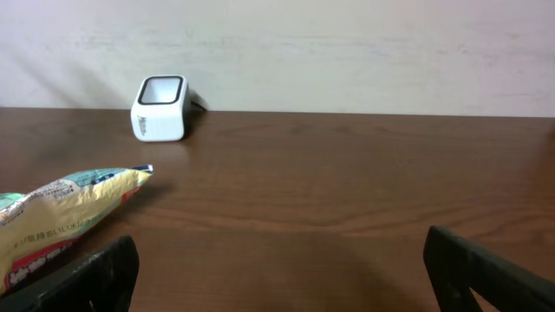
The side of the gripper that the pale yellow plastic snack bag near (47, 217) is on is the left.
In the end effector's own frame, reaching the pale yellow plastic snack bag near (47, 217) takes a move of 8.0 inches left, 3.2 inches down and 5.1 inches forward.
